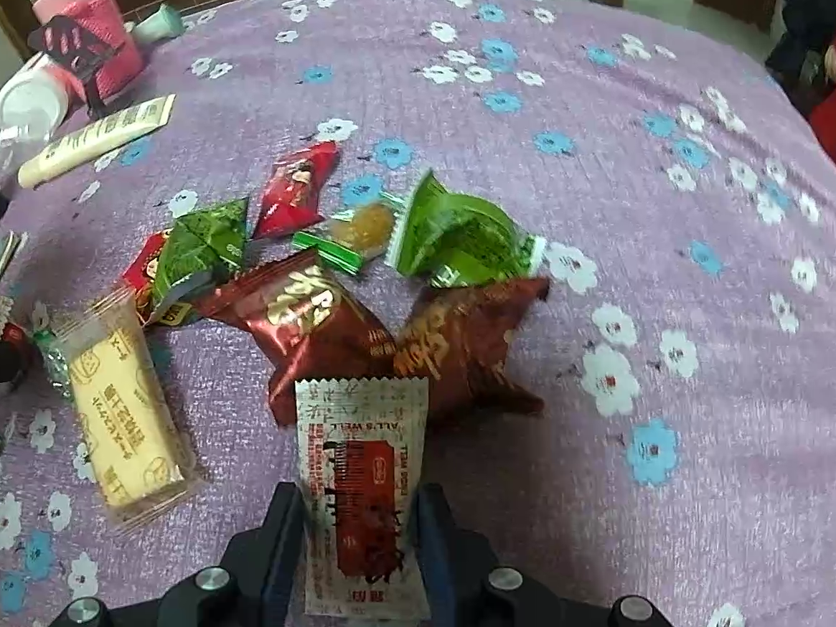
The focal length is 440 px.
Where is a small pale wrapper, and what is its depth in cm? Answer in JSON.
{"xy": [357, 428], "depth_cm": 11.2}
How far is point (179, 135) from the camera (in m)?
0.243
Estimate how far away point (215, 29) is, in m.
0.324
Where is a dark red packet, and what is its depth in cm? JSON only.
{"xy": [453, 341], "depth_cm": 11.5}
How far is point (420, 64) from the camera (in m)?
0.238
